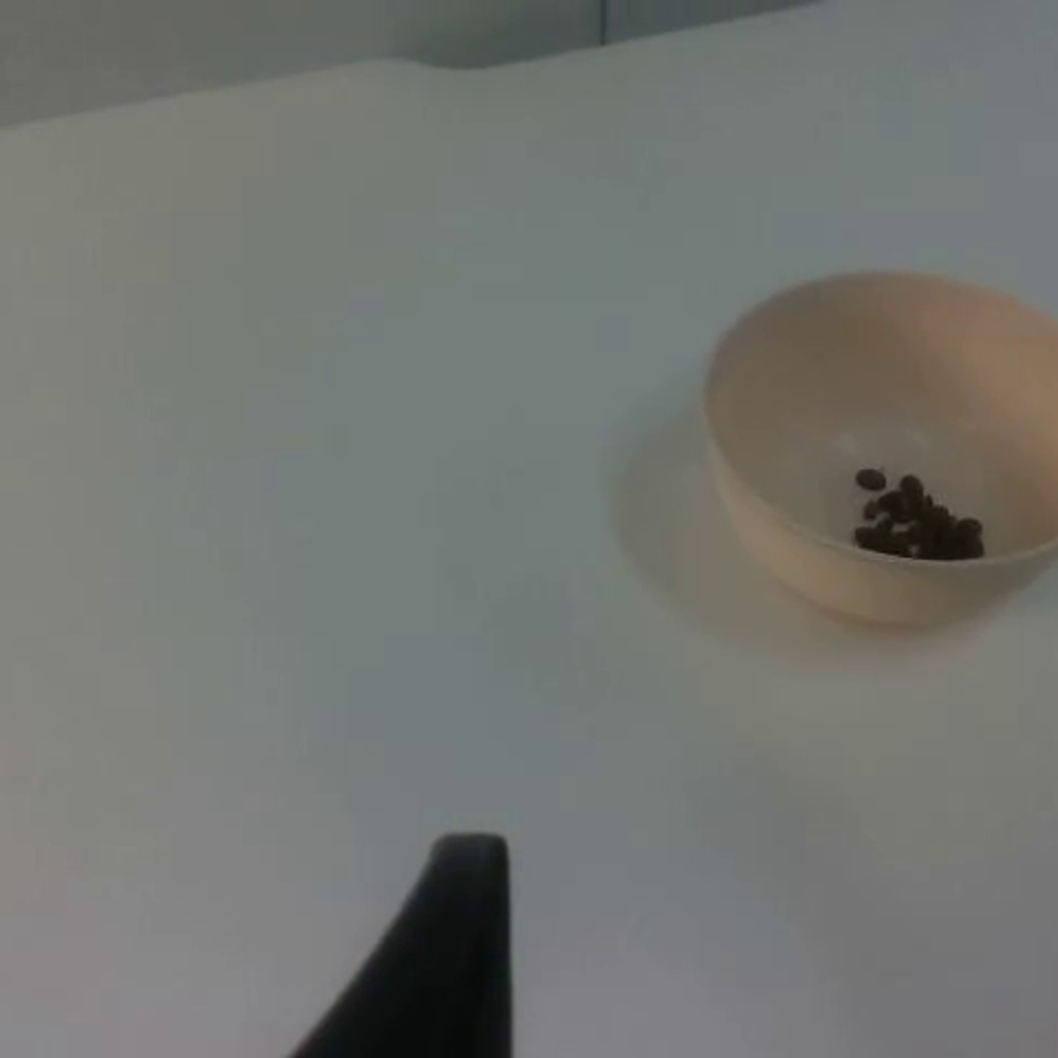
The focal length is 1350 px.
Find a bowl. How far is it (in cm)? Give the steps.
Position in the image: (915, 439)
Edges: (746, 550), (1052, 320)
Size in pixels = √((1052 − 746)² + (550 − 320)²) = 383 px
True size ≈ 14.1 cm
Distance from the camera = focal length × true size ÷ size in pixels = 1350 × 14.1 ÷ 383 = 49.7 cm
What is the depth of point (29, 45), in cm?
67.0
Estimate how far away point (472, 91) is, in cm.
72.0
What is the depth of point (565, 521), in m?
0.52
